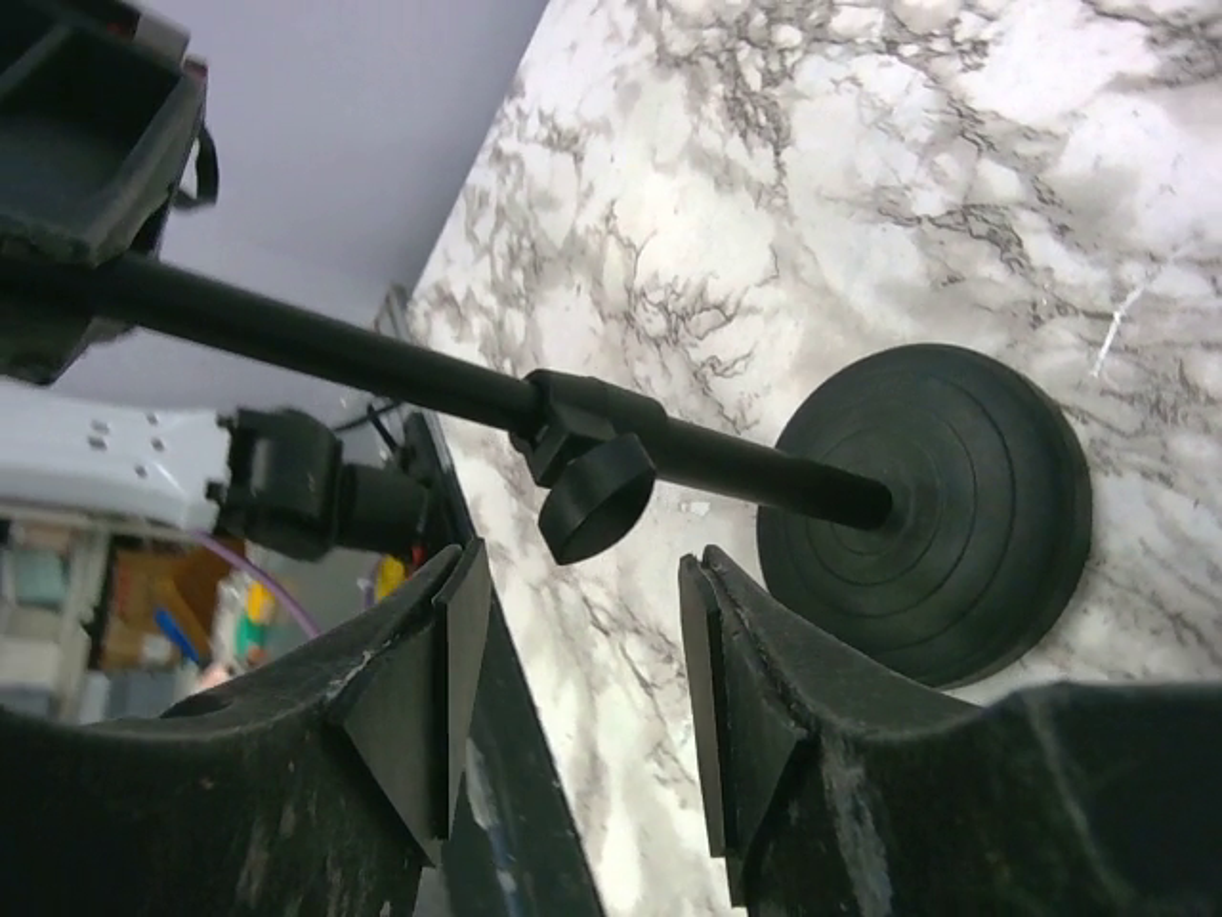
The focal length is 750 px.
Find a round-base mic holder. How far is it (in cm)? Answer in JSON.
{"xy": [948, 591], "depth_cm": 21.5}
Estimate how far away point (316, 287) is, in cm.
71.9
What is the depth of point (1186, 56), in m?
0.208
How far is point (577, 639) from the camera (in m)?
0.382
